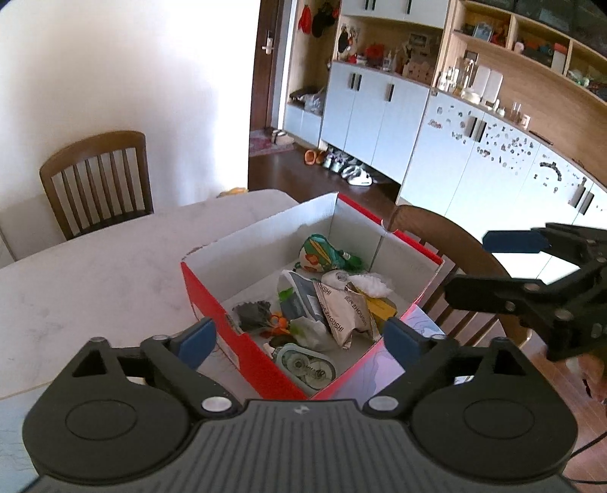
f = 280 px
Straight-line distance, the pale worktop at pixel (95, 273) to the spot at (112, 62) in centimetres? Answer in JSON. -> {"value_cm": 86.2}
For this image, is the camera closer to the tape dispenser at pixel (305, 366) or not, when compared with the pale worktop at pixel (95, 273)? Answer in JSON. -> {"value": true}
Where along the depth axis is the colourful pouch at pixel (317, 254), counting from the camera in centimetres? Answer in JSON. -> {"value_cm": 42.3}
